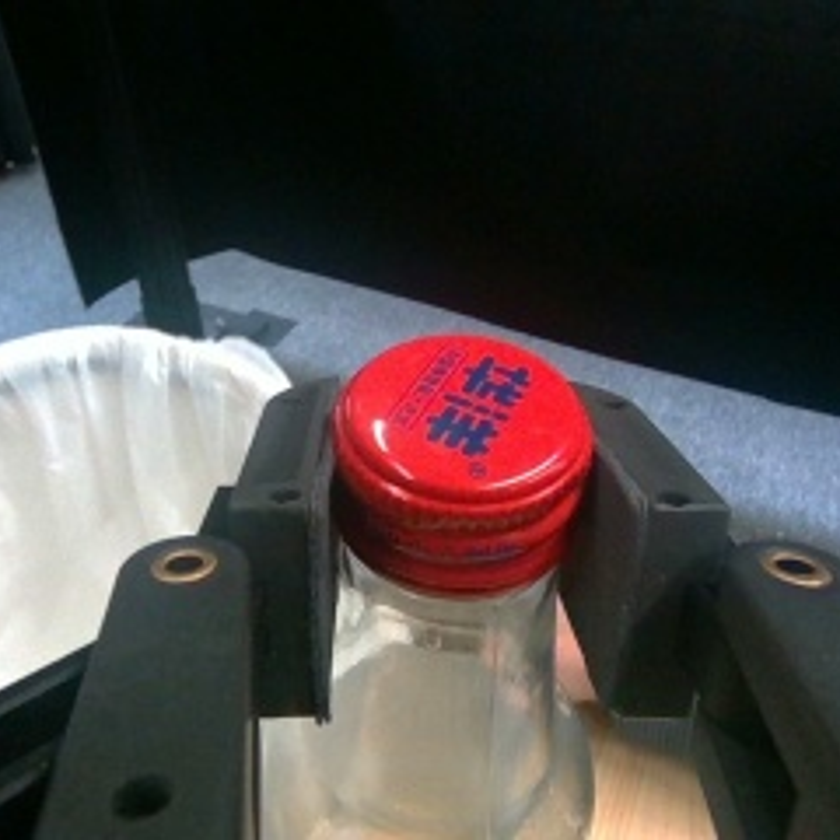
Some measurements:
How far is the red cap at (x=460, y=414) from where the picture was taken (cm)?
The depth is 9.3 cm.
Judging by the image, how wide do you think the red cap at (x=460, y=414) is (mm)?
Just about 29 mm.
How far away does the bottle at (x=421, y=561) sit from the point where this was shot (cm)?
It's about 8.7 cm away.
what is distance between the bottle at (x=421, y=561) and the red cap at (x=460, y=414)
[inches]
I'd say 0.7 in.
